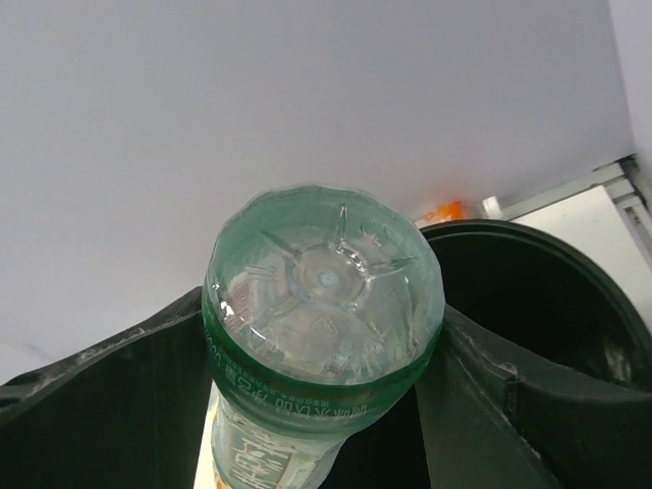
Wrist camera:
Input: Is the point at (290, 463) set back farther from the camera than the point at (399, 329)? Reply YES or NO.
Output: YES
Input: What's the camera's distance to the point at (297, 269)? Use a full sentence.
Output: The camera sees the point at (297, 269) at a depth of 4.2 inches.
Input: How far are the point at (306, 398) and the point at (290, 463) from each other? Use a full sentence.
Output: The point at (290, 463) lies at a distance from the point at (306, 398) of about 1.7 inches.
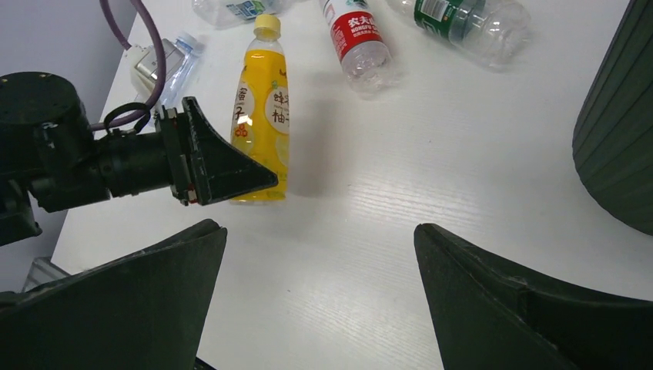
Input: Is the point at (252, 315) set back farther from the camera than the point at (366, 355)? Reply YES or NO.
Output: YES
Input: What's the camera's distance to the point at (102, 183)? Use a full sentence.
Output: The camera sees the point at (102, 183) at a depth of 11.4 inches.
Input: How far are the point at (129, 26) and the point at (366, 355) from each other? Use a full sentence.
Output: The point at (366, 355) lies at a distance from the point at (129, 26) of about 33.6 inches.
